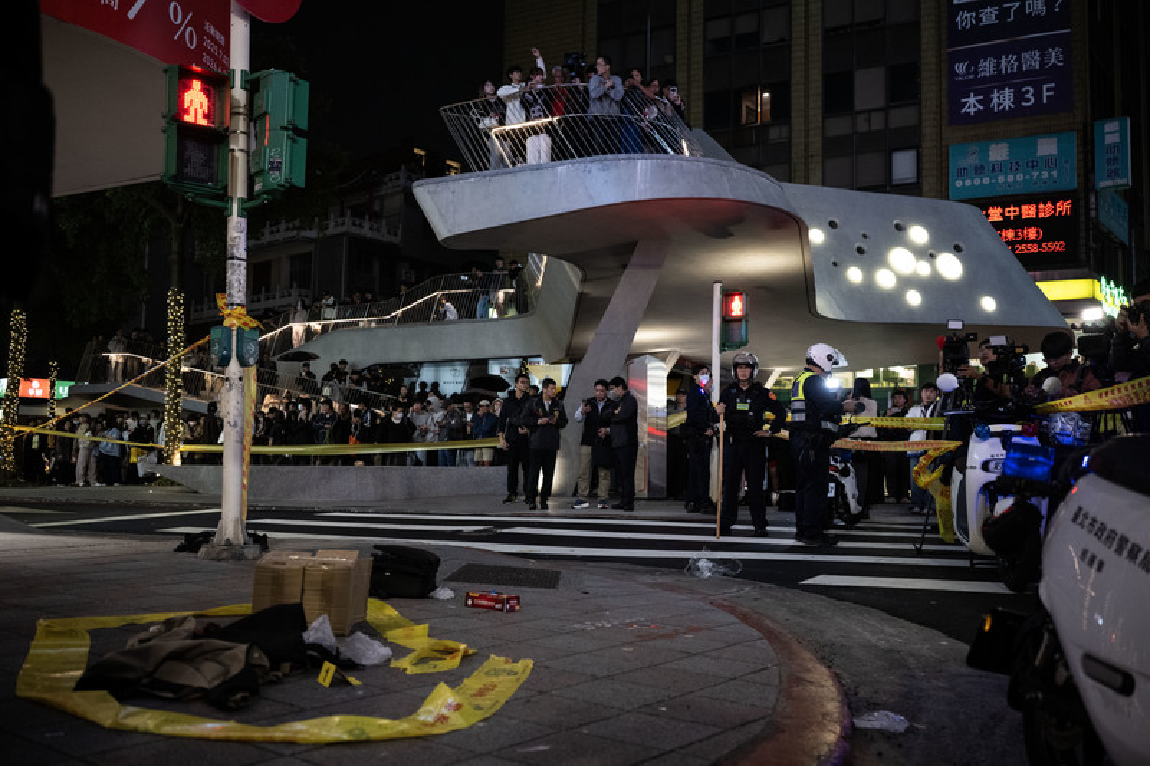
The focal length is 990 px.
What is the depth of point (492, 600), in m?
4.679
